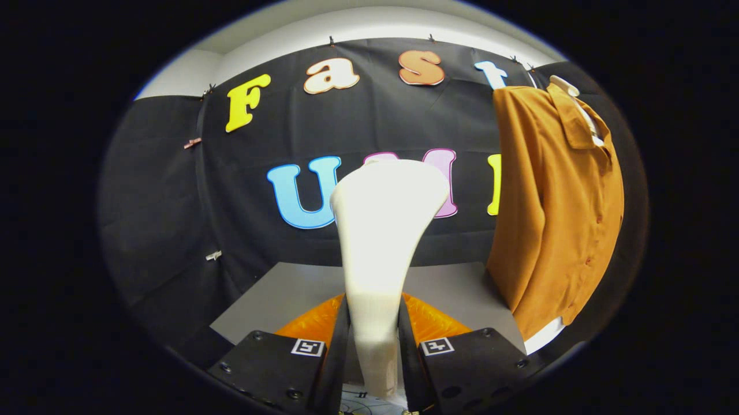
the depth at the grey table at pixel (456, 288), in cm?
Roughly 31.9 centimetres.
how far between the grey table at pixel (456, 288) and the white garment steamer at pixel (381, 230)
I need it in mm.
Roughly 294 millimetres.
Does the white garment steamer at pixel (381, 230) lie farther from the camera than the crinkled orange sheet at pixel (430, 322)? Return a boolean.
True
